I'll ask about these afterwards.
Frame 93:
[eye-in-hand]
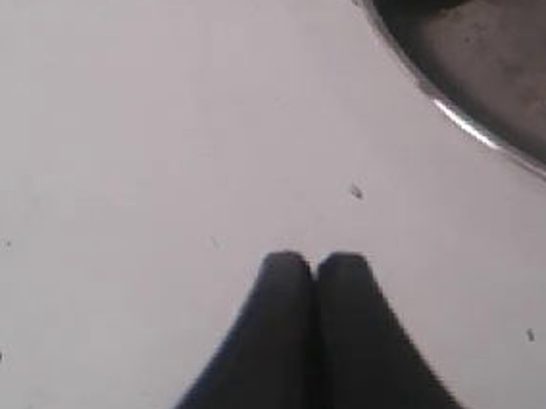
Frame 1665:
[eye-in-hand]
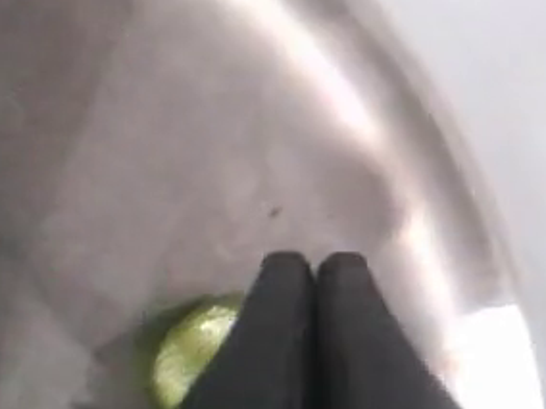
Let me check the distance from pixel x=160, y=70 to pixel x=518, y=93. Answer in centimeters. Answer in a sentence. Going straight from pixel x=160, y=70 to pixel x=518, y=93 covers 10.1 cm.
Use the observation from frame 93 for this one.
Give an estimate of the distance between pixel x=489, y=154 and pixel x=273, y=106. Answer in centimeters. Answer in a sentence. The segment joining pixel x=489, y=154 and pixel x=273, y=106 has a length of 6.2 cm.
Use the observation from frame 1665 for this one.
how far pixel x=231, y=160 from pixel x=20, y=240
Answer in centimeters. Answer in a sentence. The estimated distance from pixel x=20, y=240 to pixel x=231, y=160 is 4.4 cm.
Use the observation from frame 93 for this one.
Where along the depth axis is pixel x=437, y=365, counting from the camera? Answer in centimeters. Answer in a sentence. Pixel x=437, y=365 sits 21.9 cm from the camera.
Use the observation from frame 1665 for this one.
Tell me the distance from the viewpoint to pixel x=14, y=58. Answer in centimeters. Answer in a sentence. Seen from the camera, pixel x=14, y=58 lies at a depth of 16.4 cm.
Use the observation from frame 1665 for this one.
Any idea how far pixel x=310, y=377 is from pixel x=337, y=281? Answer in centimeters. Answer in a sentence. The distance from pixel x=310, y=377 to pixel x=337, y=281 is 1.7 cm.
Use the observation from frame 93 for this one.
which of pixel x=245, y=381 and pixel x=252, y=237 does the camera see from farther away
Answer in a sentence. Of pixel x=245, y=381 and pixel x=252, y=237, the one sitting further away is pixel x=252, y=237.
